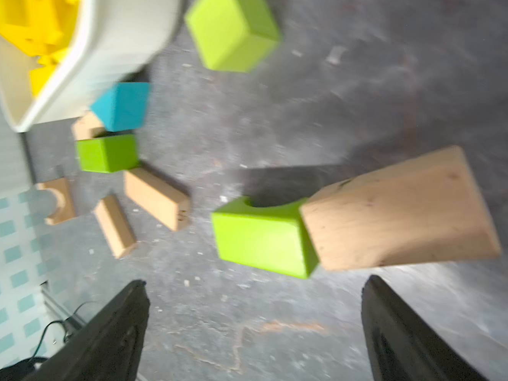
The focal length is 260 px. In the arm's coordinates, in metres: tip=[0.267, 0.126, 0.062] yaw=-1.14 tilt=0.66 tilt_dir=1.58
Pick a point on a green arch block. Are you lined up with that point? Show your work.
Green arch block: pixel (259, 237)
Going straight down, the gripper lands at: (294, 255)
Error right in the image: about -0.021 m
Error up in the image: about 0.001 m
Image right, in the arm's axes = (cos(yaw), sin(yaw)) = (cos(-1.14), sin(-1.14)) = (0.418, -0.909)
Image up, in the arm's axes = (-sin(yaw), cos(yaw)) = (0.909, 0.418)
Move = error right * image right + error up * image up = -0.021 * (0.418, -0.909) + 0.001 * (0.909, 0.418) = (-0.008, 0.020) m
New position = tip + move = (0.267, 0.126) + (-0.008, 0.020) = (0.259, 0.146) m
Distance to move = sqrt((-0.008)^2 + 0.020^2) = 0.022 m
Lined up (within 0.02 m)? 0.022 >= 0.02, so no
